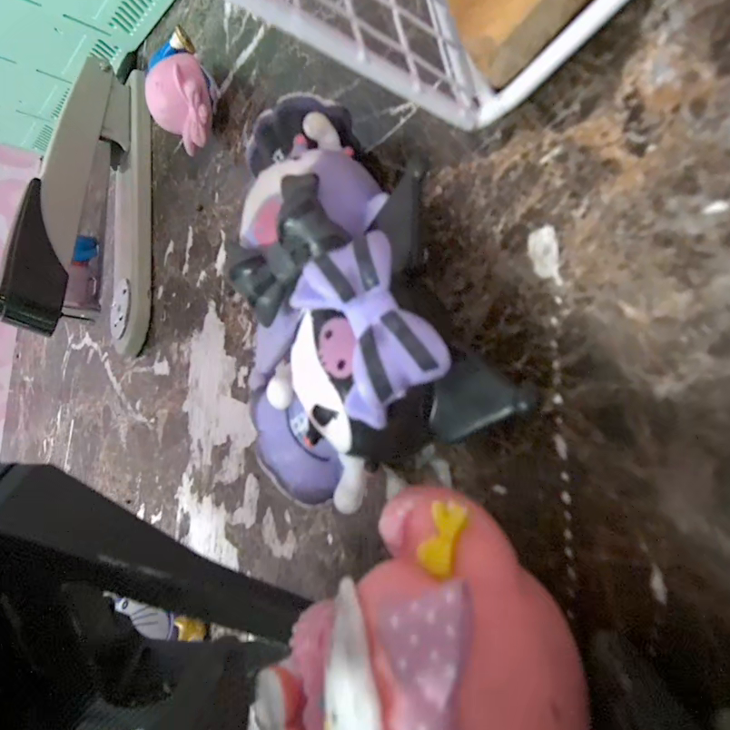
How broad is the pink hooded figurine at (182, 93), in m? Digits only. 0.028
